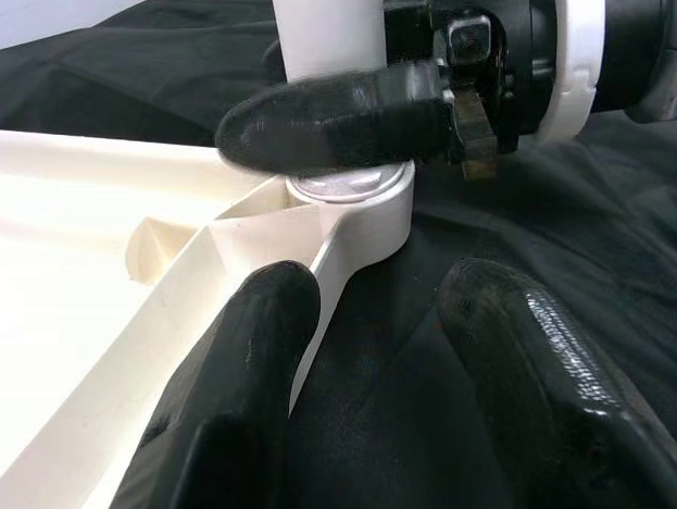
### Looking at this photo, what's the depth of the point at [428, 81], in cm? Answer in JSON.
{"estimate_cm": 10.5}

### Which is farther out, the point at [366, 456] or the point at [643, 215]? Answer in JSON.
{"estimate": "point at [643, 215]"}

### Measure how far the point at [643, 215] and the point at [428, 81] are from each other. Report lengths in cm. Answer in JSON.
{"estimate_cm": 11.3}

### Is the point at [474, 87] more remote from the camera than the point at [409, 183]? Answer in JSON.
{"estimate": false}

### Estimate how far from the lens the point at [236, 219] is. Report lengths in cm. Answer in JSON.
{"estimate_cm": 15.7}

### So how far away from us is the point at [287, 157] in this picture, in cm? Answer in JSON.
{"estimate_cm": 11.0}

### Calculate the distance from the point at [409, 183] to the point at [366, 456]. Report lengths in cm. Answer in JSON.
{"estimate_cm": 8.5}

### How far are the point at [474, 87] and the point at [236, 219] from each other, in cm? Answer in JSON.
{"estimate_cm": 8.9}

